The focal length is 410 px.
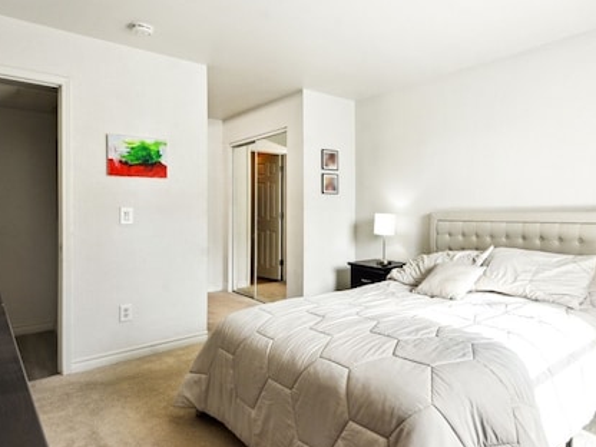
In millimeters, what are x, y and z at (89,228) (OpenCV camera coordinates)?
(-1552, 29, 3367)

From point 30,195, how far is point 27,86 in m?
1.43

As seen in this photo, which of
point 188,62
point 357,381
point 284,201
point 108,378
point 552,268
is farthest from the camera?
point 284,201

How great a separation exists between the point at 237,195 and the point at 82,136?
9.09 feet

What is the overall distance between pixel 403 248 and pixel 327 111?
1779 mm

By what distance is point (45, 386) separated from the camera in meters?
3.10

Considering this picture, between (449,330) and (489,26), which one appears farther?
(489,26)

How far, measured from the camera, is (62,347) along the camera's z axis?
330 cm

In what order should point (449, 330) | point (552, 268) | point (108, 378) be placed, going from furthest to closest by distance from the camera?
point (108, 378)
point (552, 268)
point (449, 330)

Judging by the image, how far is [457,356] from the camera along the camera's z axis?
1.54m

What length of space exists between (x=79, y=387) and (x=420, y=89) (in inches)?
150

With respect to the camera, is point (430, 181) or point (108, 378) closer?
point (108, 378)

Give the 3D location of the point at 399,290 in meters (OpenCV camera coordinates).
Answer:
(0.77, 0.49, 2.96)

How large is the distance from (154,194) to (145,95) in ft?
2.71

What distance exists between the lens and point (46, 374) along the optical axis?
3340 millimetres

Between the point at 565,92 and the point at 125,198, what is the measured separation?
359 cm

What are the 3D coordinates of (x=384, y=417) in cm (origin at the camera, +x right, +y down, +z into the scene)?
(30, 65, 135)

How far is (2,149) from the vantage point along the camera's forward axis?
4.42m

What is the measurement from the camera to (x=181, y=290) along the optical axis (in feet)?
12.5

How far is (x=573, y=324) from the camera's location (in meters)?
1.97

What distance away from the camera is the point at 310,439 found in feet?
5.30

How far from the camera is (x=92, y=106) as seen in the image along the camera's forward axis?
3345mm

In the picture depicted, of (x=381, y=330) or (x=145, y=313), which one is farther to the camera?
(x=145, y=313)
